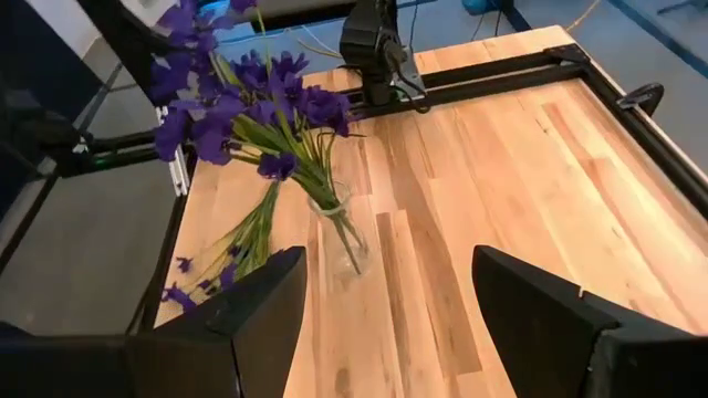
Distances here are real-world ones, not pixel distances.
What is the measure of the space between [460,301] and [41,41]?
117.69 inches

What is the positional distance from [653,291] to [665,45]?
2.28m

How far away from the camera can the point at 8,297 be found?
5.215ft

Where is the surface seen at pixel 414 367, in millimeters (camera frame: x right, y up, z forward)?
(59, -185, 393)

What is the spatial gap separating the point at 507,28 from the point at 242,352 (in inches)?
105.93

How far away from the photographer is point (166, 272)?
1.719 feet

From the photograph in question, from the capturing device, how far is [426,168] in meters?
0.57

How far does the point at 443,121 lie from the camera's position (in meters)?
0.63

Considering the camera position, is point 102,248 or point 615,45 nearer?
point 102,248

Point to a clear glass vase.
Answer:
(335, 239)

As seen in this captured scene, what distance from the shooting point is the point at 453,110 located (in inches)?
25.41

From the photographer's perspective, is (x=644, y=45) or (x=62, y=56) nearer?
(x=644, y=45)

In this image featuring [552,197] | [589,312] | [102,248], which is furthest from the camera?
[102,248]

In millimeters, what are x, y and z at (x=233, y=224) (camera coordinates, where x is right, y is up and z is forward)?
(-197, -41, 560)

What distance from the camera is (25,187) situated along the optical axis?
6.667 feet

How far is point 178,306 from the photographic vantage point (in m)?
0.48

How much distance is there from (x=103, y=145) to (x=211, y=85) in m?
0.65

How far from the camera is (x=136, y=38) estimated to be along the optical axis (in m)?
0.52
